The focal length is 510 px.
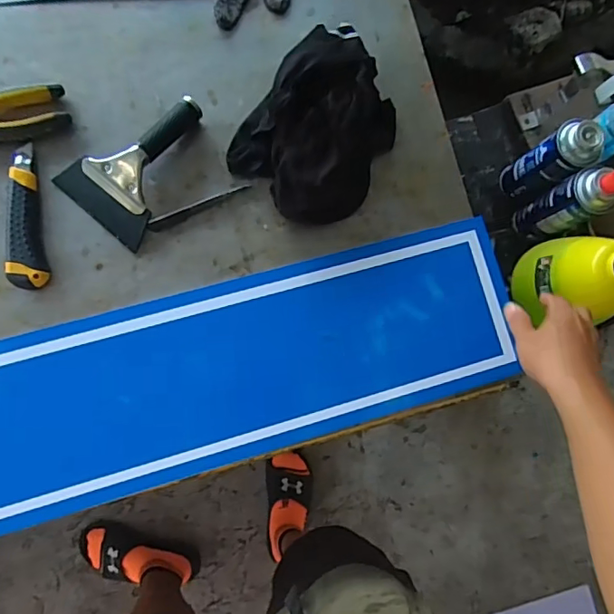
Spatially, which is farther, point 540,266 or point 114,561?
point 114,561

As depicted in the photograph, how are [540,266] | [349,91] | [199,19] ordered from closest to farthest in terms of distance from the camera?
1. [349,91]
2. [199,19]
3. [540,266]

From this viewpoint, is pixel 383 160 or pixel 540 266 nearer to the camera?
pixel 383 160

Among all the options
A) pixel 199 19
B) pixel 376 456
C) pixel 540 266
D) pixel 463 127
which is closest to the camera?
pixel 199 19

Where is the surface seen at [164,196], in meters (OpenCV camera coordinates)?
(-0.169, -0.130, 0.601)

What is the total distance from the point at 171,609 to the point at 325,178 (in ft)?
2.602

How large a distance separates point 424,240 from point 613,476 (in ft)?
1.089

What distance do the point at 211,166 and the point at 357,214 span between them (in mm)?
185

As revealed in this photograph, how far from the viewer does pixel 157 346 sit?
32.01 inches

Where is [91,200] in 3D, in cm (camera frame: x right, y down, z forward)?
(-24.7, -12.2, 58.3)

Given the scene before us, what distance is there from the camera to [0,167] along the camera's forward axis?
58.0 centimetres

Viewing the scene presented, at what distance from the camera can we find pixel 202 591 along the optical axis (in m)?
1.238

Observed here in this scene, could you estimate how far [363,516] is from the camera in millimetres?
1310

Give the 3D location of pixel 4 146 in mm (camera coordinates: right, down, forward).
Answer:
(-343, -183, 578)

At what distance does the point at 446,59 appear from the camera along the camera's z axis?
1.345 meters

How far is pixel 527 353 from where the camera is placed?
20.28 inches

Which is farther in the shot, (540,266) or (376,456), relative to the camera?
(376,456)

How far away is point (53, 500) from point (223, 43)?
567 millimetres

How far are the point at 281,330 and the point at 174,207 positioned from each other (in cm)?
33.4

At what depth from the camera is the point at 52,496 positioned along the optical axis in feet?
1.793

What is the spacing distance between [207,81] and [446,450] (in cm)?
111.3

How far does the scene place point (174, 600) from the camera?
0.926m

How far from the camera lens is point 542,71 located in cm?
136.8
